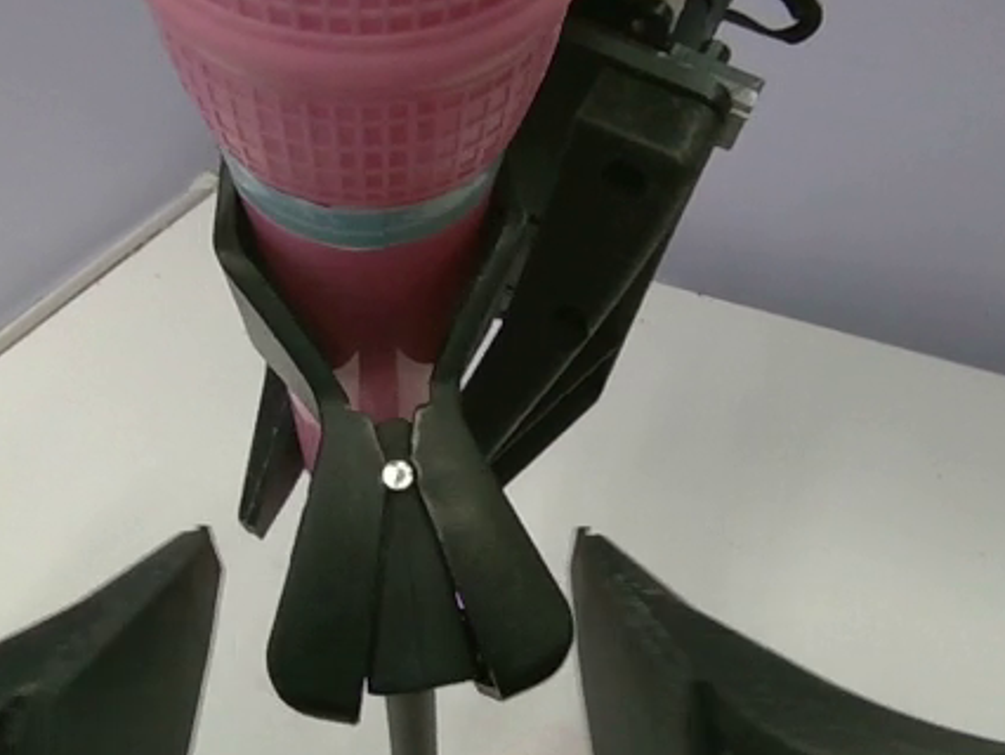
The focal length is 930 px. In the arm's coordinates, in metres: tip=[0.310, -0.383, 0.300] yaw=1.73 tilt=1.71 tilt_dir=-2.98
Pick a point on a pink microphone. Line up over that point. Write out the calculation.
Pink microphone: at (362, 17)
Spot straight below the gripper: (393, 559)
Offset right in the image ~ 0.003 m
Offset up in the image ~ -0.006 m (measured in the arm's xy plane; from this camera angle, the point appears above the landing spot)
Image right, in the arm's axes = (cos(yaw), sin(yaw)) = (cos(1.73), sin(1.73)) = (-0.159, 0.987)
Image up, in the arm's axes = (-sin(yaw), cos(yaw)) = (-0.987, -0.159)
Move = offset right * image right + offset up * image up = 0.003 * (-0.159, 0.987) + (-0.006) * (-0.987, -0.159) = (0.005, 0.004) m
Goal = tip + move = (0.310, -0.383) + (0.005, 0.004) = (0.315, -0.379) m
Length of the move = sqrt(0.005**2 + 0.004**2) = 0.006 m
Lined up before the move (within 0.02 m)? 0.006 < 0.02, so yes
